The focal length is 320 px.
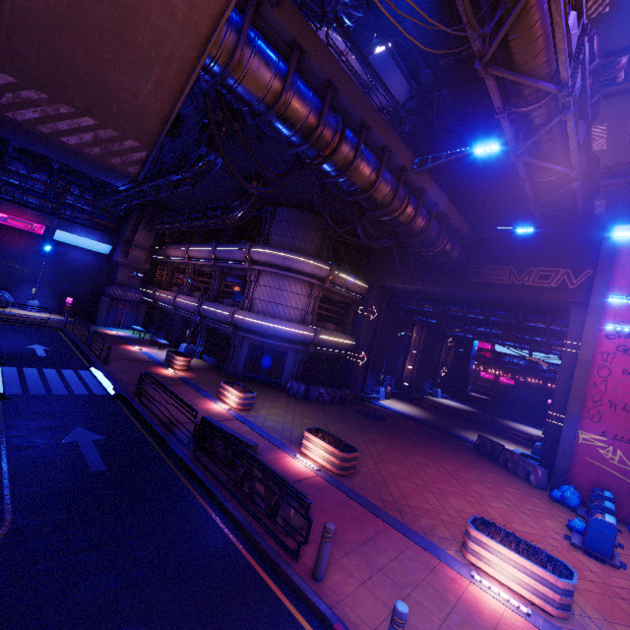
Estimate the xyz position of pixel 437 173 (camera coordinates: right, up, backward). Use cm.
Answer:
(929, 1071, -2388)

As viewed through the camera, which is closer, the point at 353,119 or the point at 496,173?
the point at 353,119

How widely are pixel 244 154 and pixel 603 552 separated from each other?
21.1 meters

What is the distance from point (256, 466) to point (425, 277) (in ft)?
54.7

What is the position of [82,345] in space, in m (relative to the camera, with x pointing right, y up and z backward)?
(-15.34, -1.98, -20.75)

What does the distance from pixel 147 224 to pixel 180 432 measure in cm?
2581

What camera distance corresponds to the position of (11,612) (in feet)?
15.0

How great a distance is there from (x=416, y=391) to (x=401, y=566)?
1172 inches

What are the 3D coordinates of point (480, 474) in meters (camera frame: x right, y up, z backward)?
(7.60, -7.33, -14.43)

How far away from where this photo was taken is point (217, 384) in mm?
19062

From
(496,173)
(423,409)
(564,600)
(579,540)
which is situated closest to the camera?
(564,600)

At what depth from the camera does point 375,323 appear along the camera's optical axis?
88.0 feet

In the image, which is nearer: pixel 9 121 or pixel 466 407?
pixel 9 121

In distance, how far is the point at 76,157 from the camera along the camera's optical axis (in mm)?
7395

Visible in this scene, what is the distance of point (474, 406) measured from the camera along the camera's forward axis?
37.3 meters

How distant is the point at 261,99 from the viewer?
883 cm

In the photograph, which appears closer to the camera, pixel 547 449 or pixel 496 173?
pixel 547 449

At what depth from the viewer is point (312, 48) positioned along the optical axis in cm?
892

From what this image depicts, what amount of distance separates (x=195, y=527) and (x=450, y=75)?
71.3 feet

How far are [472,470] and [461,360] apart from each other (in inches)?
1322

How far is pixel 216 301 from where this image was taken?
25531mm

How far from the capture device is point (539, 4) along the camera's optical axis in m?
8.34

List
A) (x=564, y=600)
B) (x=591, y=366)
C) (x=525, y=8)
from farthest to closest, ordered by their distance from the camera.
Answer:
(x=591, y=366), (x=525, y=8), (x=564, y=600)
